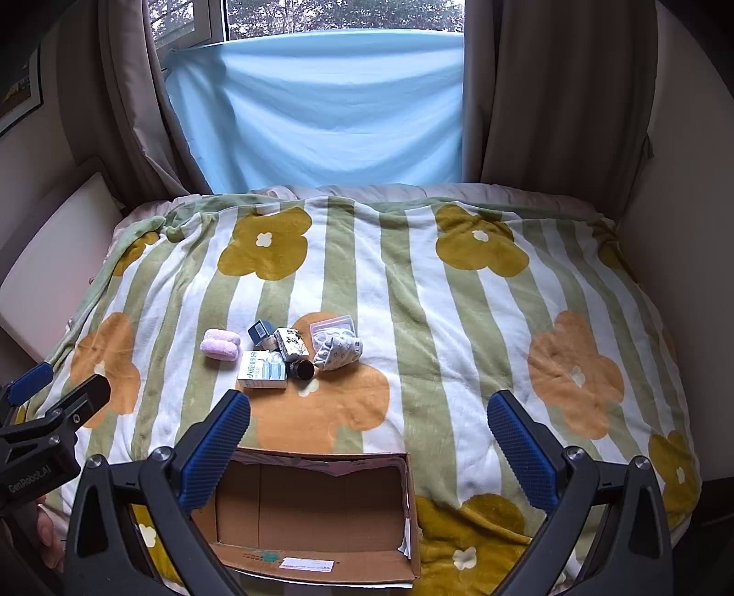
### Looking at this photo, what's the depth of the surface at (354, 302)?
56.3 cm

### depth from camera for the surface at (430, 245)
65.1 cm

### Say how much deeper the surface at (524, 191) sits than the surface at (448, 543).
48.8 cm

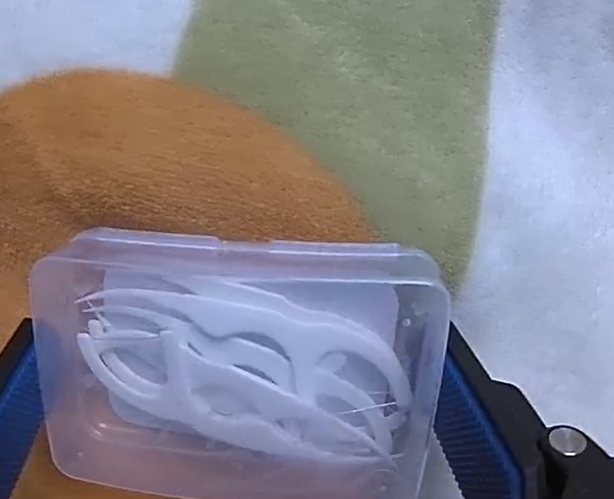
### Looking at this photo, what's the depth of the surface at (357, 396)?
10.8 cm

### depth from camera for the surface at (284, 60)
10.9 cm

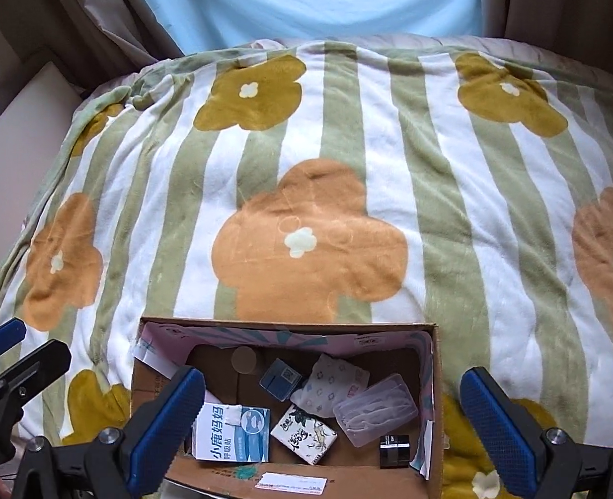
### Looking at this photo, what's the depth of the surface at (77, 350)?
41.5 cm

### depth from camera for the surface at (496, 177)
38.5 cm

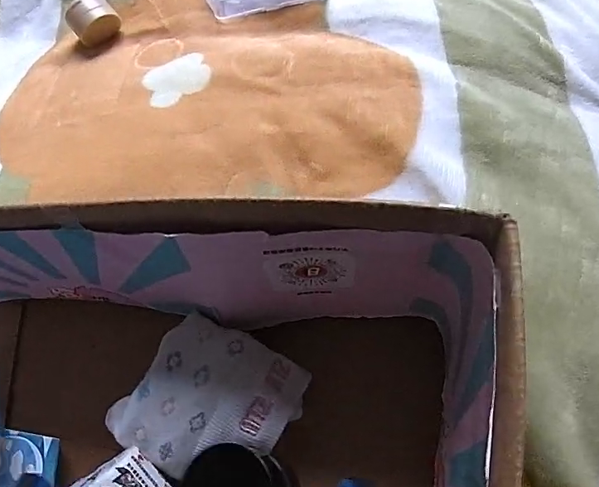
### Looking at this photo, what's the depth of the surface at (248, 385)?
18.4 cm

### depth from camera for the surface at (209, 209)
14.3 cm

